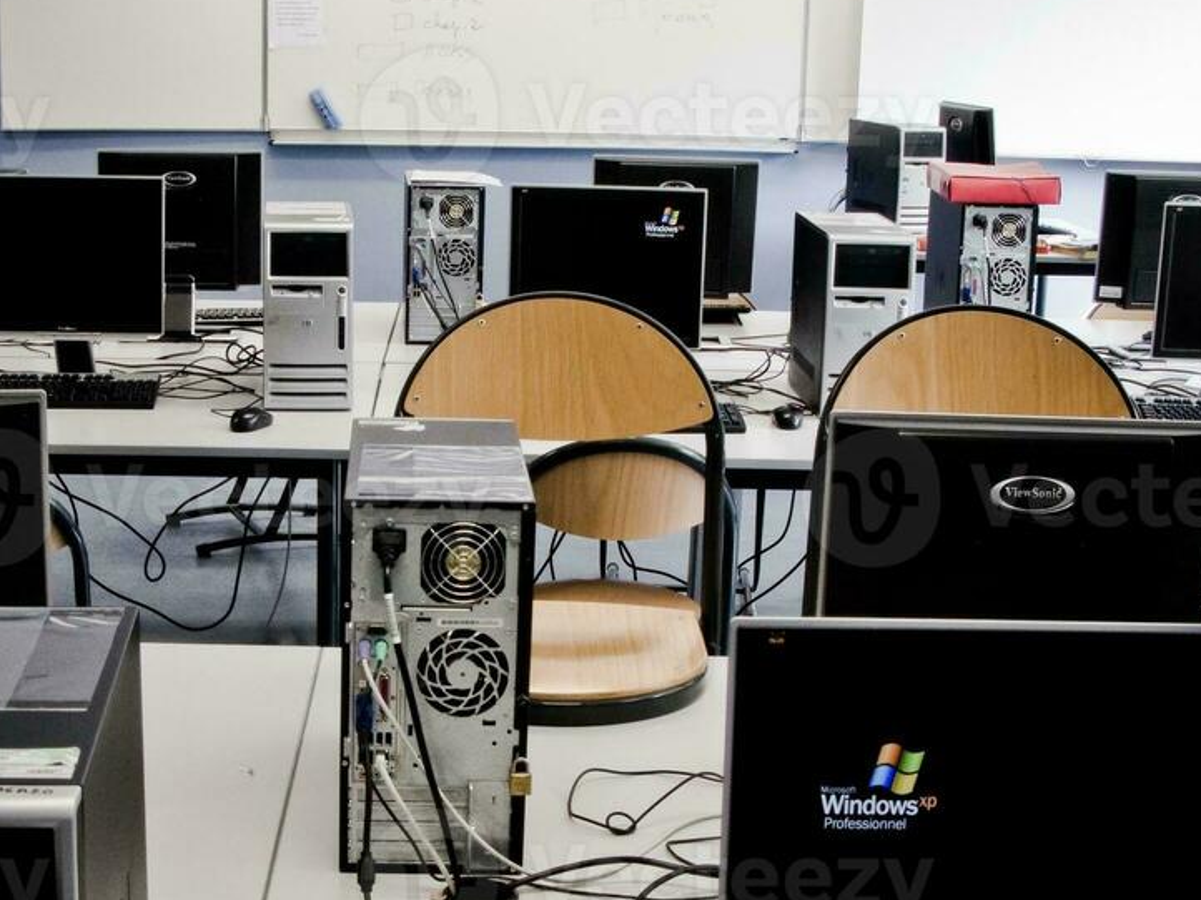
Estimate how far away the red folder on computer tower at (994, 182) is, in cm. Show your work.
Edge pixels: (928, 182), (1061, 186)
Physical span ~ 32.0 cm
Span in the image = sqrt((1061 - 928)**2 + (186 - 182)**2) = 133 px
Focal length ~ 1850 px
Depth = focal length * physical span / span in the image = 1850 * 32.0 / 133 = 445.1 cm
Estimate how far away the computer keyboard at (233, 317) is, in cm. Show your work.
Edge pixels: (196, 318), (263, 315)
Physical span ~ 18.0 cm
Span in the image = sqrt((263 - 196)**2 + (318 - 315)**2) = 67 px
Depth = focal length * physical span / span in the image = 1850 * 18.0 / 67 = 497.0 cm
